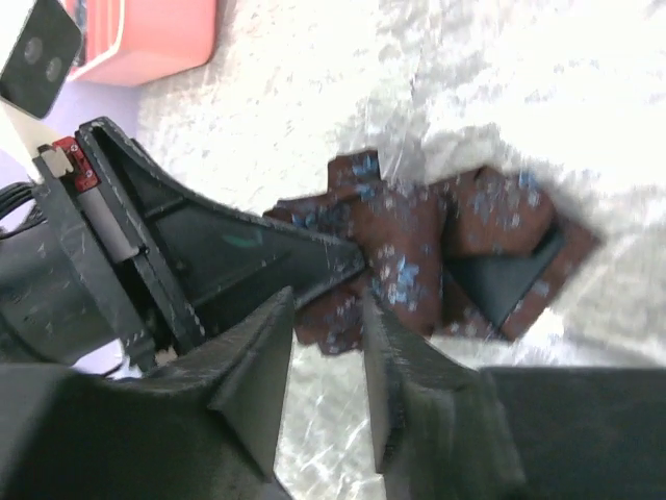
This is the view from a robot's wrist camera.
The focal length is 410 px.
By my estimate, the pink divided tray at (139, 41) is 34.7 cm from the camera.
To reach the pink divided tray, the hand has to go left.
